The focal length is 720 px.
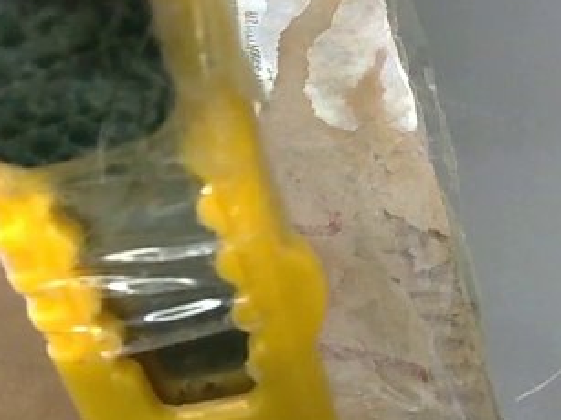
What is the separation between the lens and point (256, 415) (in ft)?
0.202

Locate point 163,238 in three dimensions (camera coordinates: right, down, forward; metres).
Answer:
(-0.009, 0.002, 0.054)

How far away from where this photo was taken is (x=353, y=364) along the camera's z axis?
87 mm

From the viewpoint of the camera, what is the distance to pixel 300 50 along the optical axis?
0.478ft

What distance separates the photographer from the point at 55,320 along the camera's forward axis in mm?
59

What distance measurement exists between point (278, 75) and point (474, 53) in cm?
14.5

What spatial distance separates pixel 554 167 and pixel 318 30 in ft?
0.463

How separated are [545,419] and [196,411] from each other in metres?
0.247

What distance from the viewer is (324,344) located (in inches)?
3.50

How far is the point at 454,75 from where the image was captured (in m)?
0.269

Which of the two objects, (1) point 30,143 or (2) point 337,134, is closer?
(1) point 30,143

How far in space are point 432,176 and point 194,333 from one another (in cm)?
6.7

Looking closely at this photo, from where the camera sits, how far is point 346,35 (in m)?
0.148

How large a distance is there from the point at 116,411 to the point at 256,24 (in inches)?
4.29

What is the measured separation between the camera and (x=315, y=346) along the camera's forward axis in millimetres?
62

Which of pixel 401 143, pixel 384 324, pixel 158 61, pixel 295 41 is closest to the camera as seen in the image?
pixel 158 61

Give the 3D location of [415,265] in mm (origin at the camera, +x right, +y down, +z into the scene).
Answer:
(19, 8, 102)

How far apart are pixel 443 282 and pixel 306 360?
45mm

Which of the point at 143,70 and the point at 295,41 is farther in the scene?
the point at 295,41

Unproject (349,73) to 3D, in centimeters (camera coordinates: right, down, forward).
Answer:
(1.3, -2.5, 13.8)

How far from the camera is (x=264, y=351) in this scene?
6.0cm

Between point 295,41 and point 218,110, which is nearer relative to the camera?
point 218,110

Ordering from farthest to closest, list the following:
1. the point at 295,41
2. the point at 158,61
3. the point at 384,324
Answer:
1. the point at 295,41
2. the point at 384,324
3. the point at 158,61
